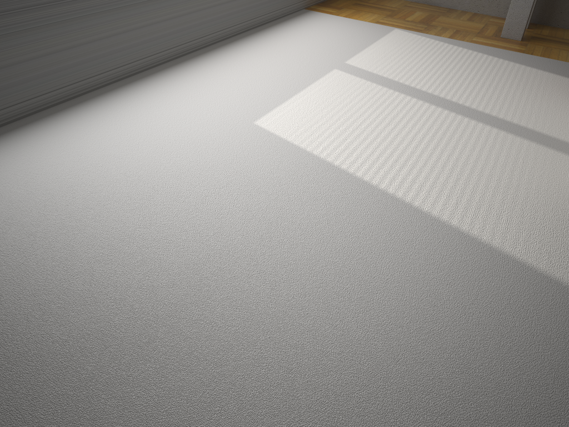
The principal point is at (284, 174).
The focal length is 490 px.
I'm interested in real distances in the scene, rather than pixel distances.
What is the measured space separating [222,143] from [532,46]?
12.0 feet

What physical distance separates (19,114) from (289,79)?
179 cm

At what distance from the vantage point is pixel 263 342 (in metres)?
1.60

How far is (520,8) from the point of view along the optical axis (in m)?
4.84

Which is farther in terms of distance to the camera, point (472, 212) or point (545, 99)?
point (545, 99)

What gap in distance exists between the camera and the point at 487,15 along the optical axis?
5.86m

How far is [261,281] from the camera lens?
183 centimetres

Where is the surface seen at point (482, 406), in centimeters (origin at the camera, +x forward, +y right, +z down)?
(146, 59, 69)

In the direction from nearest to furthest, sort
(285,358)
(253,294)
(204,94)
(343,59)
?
(285,358) → (253,294) → (204,94) → (343,59)

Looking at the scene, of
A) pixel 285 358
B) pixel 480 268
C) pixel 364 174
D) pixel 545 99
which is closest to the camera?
pixel 285 358

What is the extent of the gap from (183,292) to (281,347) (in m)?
0.42

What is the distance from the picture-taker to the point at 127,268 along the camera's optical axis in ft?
6.05

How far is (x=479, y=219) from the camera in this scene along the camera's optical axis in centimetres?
227

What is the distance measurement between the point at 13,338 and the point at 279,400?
0.86 meters

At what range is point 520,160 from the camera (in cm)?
279

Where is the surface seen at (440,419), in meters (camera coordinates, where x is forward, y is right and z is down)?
(1.41, 0.45, 0.70)

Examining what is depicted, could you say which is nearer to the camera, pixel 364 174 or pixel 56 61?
pixel 364 174

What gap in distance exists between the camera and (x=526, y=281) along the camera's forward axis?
1.93 metres

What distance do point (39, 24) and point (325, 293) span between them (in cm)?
217

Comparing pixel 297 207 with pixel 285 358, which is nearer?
pixel 285 358

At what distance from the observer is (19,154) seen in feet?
8.12

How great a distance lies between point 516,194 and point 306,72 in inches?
73.7

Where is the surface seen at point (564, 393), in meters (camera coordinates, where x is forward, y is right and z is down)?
(1.51, 0.86, 0.68)
